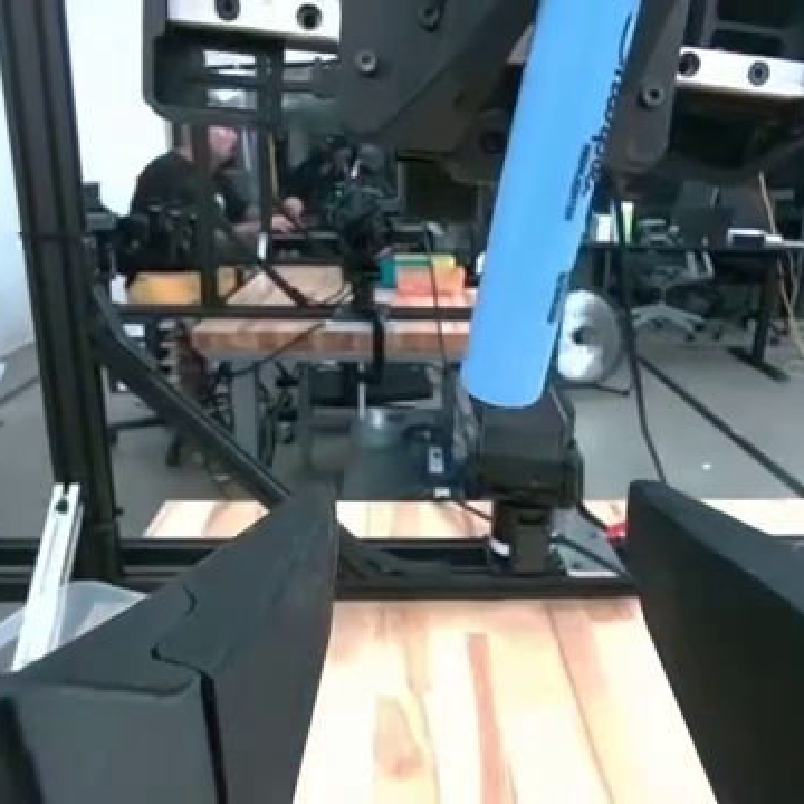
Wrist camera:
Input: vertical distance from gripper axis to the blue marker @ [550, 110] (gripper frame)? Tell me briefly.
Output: Estimate: 5.8 cm up.
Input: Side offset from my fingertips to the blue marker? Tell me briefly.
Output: For the blue marker: 1.0 cm right.
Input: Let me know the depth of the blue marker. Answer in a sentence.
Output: That's 12.1 cm.
